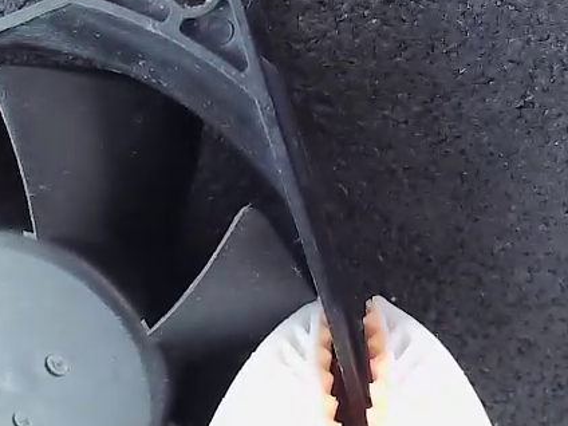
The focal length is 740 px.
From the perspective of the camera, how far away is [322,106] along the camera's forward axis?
114 millimetres

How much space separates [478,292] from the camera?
4.83 inches

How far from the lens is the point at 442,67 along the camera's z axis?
4.40 inches

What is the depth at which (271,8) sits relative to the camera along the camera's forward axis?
11.0 cm

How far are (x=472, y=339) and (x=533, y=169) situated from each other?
0.105 feet

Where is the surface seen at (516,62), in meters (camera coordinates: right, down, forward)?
(0.037, -0.024, 0.111)

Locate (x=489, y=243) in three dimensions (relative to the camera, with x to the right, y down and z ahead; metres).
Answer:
(0.034, 0.005, 0.120)

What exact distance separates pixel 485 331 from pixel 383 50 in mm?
52

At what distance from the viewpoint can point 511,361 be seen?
0.416 feet

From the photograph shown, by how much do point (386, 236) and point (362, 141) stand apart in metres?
0.02

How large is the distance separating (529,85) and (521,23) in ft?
0.03

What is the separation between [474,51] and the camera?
0.11 meters

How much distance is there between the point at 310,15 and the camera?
11.0 cm

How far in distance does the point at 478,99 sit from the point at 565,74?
15 millimetres

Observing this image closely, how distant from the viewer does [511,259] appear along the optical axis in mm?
121

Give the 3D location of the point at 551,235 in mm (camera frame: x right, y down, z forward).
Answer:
(45, 4, 119)

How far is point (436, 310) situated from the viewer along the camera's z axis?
0.12m
